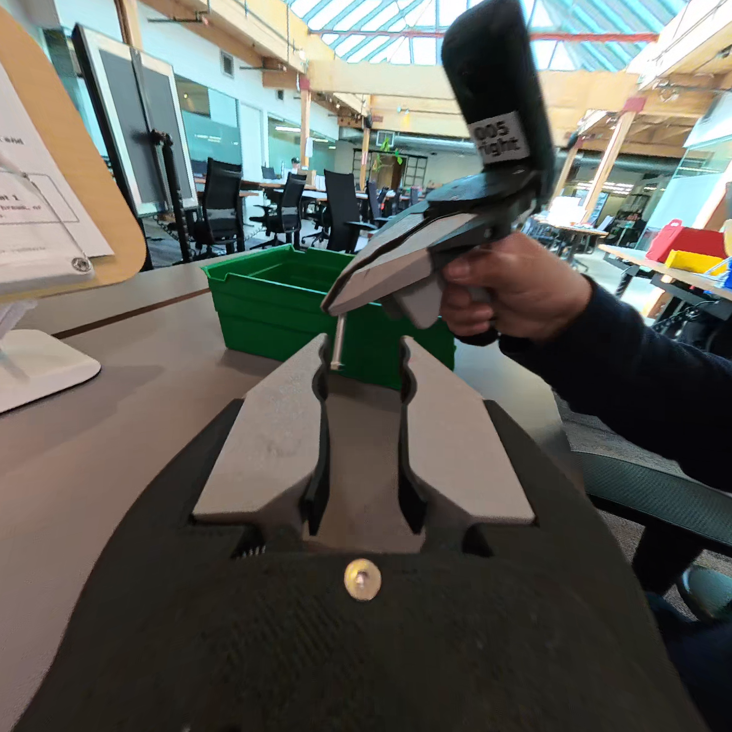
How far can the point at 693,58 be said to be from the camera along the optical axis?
13.580 ft

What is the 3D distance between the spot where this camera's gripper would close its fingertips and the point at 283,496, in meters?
0.098

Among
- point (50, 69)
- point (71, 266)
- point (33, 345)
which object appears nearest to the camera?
point (71, 266)

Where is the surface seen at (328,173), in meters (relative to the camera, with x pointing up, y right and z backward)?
(1.363, -0.263, -2.172)

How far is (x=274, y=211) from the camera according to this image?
12.397 ft

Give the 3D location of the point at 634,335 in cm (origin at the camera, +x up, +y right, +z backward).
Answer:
(2.4, 21.0, -24.0)

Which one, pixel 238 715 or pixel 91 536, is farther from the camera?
pixel 91 536

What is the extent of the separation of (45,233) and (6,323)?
0.122 meters

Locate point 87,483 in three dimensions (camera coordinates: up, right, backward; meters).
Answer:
(-0.082, -0.195, -0.215)

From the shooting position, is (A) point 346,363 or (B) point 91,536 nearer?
(B) point 91,536

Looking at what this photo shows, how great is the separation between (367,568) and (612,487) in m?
0.434

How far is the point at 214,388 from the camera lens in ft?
1.060

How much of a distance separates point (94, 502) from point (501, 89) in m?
0.357

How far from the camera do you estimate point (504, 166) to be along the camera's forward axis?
0.212 meters

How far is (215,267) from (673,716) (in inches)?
16.39

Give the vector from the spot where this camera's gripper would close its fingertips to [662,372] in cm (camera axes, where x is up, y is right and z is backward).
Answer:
(-2.0, 24.1, -9.7)

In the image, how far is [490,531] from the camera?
0.199ft

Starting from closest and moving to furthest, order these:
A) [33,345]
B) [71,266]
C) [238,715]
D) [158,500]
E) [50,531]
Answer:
[238,715] < [158,500] < [50,531] < [71,266] < [33,345]

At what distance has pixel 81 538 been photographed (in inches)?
7.27

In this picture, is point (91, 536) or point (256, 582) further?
point (91, 536)

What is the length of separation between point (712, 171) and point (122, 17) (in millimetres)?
8226

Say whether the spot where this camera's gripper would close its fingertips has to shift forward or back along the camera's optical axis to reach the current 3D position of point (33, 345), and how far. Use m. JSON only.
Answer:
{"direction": "forward", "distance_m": 0.192}

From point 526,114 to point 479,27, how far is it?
0.050 meters

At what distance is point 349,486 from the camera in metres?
0.239

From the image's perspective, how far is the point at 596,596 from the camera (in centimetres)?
5.1

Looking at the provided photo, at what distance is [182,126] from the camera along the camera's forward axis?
2.631 feet

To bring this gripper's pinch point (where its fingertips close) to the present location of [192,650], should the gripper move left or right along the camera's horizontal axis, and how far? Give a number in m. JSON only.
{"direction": "left", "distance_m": 0.024}
